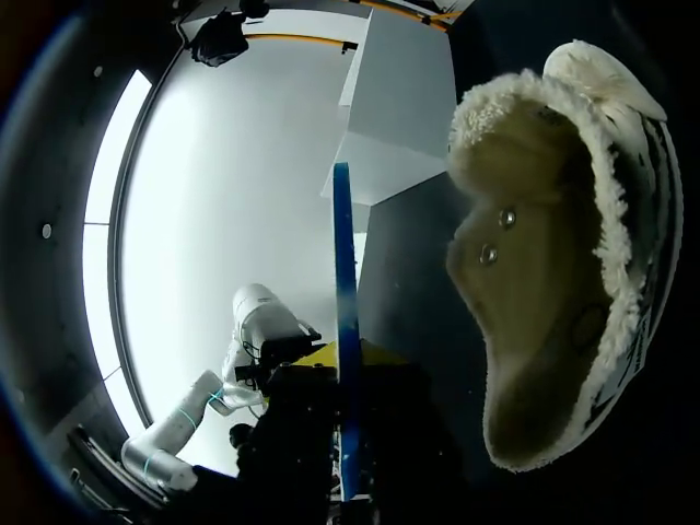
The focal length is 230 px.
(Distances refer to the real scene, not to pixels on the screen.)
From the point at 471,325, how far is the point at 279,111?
1631 mm

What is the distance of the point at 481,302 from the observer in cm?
8.6

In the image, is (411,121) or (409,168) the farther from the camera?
(409,168)

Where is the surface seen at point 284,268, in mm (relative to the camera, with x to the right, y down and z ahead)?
(-422, 52, 1424)

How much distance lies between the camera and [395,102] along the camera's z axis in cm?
22.0

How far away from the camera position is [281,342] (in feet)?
0.824

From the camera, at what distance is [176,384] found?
129.9 centimetres

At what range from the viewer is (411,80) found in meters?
0.222

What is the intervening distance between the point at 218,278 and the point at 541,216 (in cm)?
159.5

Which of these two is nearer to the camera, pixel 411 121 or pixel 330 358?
pixel 330 358

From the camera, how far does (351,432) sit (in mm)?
67

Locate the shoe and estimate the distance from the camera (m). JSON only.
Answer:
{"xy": [547, 273], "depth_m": 0.077}

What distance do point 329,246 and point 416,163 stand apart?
1.215 m

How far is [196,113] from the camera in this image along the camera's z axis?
1152mm

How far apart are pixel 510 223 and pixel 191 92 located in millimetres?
2122

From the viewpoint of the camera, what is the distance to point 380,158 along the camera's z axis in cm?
27.3

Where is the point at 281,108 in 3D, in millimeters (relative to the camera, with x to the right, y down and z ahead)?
(-473, -1025, 1267)

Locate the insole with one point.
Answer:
(345, 306)

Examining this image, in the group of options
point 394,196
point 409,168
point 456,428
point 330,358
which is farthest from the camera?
point 394,196
